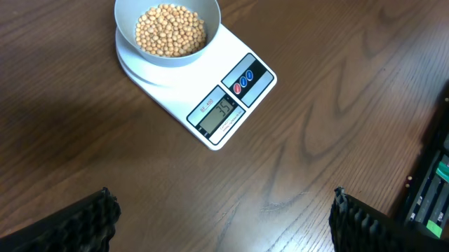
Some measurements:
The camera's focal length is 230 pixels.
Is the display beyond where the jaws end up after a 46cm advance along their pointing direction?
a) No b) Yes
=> a
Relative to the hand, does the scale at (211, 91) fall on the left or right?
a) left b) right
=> a
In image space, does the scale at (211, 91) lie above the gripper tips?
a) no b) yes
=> b
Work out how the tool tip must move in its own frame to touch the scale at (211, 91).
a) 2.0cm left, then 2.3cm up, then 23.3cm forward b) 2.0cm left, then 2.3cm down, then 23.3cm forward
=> b
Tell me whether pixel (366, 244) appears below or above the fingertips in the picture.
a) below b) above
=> a
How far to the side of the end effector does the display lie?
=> 0.5cm left.
